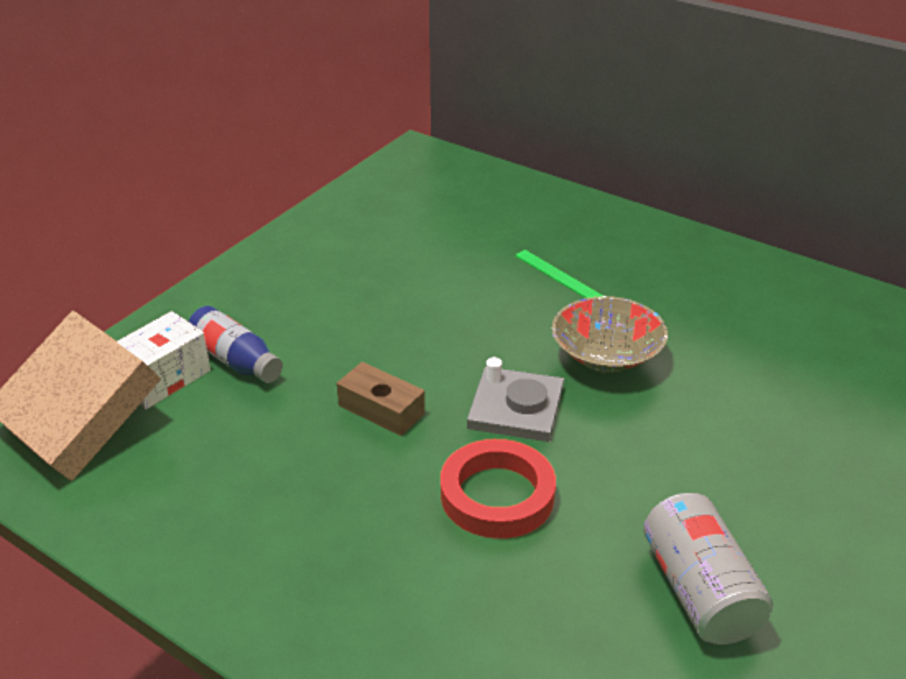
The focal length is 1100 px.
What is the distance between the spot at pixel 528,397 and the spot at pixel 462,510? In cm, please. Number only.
17.2
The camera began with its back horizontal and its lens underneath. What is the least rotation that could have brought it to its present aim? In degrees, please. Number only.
52
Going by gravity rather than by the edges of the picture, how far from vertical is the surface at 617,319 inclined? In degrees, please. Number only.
43
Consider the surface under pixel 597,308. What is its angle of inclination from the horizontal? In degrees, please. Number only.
51
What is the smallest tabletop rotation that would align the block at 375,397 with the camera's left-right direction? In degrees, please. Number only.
35
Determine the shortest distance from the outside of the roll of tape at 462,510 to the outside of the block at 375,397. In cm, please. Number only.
7.4
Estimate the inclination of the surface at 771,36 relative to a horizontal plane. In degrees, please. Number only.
90
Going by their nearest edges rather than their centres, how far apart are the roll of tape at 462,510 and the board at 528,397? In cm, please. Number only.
3.2
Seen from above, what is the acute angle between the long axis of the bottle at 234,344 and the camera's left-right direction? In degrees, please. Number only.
43
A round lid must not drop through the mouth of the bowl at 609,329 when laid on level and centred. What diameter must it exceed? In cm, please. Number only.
11.7
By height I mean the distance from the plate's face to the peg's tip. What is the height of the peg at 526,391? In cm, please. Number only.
1.3
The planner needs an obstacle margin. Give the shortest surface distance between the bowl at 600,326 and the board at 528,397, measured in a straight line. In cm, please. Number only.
2.4
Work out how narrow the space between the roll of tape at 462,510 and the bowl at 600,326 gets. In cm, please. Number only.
13.2
